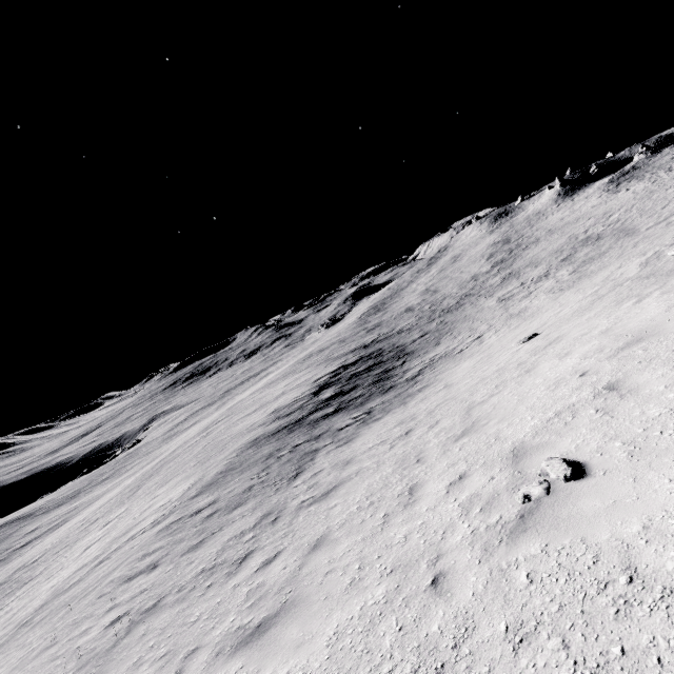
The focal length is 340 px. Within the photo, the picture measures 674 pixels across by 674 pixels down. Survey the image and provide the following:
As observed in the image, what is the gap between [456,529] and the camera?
16.0 ft

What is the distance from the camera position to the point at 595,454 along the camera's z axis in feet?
15.1

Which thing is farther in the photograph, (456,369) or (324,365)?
(324,365)

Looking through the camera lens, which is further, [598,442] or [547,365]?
[547,365]

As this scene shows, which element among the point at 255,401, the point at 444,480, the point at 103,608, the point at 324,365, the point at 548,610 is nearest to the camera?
the point at 548,610

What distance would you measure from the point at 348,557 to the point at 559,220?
66.4 m

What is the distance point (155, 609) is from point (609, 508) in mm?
8708

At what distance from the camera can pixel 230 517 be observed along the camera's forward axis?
35.1ft

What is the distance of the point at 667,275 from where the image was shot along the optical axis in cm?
1111

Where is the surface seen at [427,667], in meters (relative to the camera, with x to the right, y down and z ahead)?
(0.84, 3.09, 3.15)

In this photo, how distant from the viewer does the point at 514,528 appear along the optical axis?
4.20m

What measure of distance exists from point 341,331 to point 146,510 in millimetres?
62643

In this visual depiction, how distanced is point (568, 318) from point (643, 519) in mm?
12775

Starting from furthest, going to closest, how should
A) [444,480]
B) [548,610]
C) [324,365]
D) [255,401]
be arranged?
[324,365]
[255,401]
[444,480]
[548,610]

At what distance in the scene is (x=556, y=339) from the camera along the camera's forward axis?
38.8ft

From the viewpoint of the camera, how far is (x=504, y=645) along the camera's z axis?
2934 millimetres

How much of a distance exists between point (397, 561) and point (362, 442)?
23.8ft

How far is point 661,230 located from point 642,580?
1071 inches

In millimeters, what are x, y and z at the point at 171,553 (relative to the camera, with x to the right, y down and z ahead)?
(-4972, 6487, 10102)

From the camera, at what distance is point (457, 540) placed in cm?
462

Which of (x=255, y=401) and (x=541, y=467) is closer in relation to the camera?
(x=541, y=467)

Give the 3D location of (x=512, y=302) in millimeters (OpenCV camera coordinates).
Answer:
(14780, -2885, 28406)

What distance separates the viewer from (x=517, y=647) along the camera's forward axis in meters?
2.86
